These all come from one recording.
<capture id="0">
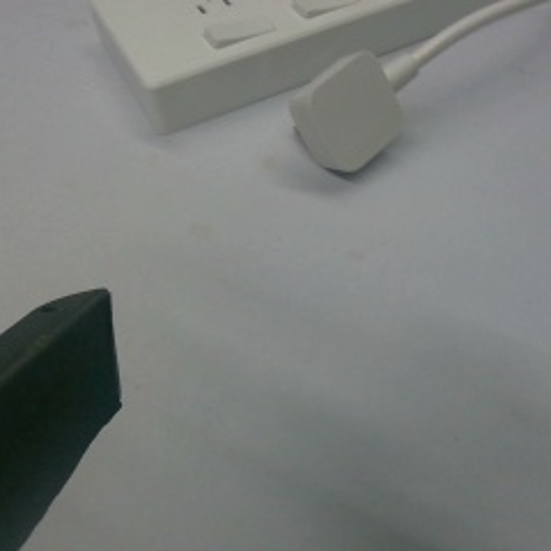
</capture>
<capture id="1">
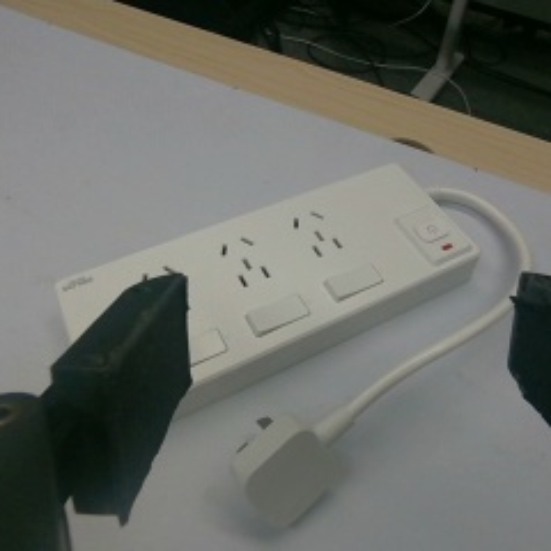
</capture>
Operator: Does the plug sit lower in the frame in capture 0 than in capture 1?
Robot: no
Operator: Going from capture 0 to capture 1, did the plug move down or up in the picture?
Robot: down
